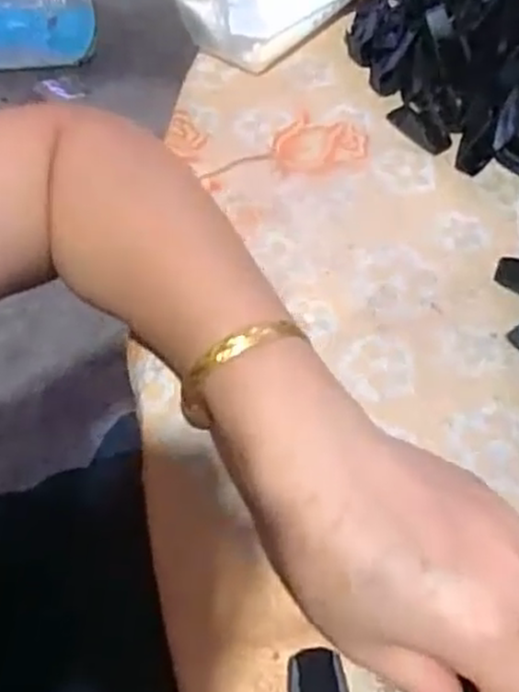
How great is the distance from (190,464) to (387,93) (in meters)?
0.255

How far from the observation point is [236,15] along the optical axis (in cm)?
40.0

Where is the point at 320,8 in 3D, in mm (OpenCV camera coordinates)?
(38, -211, 430)

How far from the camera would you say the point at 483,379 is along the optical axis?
0.350 meters

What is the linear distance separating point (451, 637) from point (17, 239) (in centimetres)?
20.9

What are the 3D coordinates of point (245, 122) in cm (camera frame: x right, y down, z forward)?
(-0.8, -13.3, 41.7)

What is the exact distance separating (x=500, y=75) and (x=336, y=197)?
0.131m

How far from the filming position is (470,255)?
14.99 inches

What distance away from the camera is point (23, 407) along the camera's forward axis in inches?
44.60

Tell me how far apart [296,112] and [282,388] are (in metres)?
0.221

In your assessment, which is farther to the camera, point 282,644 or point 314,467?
point 282,644

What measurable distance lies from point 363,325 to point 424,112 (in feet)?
0.506

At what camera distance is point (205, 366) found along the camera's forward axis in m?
0.276

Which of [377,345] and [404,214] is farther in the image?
[404,214]

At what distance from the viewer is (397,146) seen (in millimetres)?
412

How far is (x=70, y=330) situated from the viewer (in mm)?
1182

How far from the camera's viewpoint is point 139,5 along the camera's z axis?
1.535m

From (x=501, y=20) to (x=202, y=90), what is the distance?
0.186 metres

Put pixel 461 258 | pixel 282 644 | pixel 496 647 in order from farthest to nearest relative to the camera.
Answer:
1. pixel 461 258
2. pixel 282 644
3. pixel 496 647

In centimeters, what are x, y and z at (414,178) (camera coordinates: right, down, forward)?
(8.8, -9.5, 40.3)

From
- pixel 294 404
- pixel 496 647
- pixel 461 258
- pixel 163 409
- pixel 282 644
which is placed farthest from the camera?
pixel 461 258

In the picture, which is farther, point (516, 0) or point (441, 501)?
point (516, 0)

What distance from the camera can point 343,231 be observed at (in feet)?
1.249
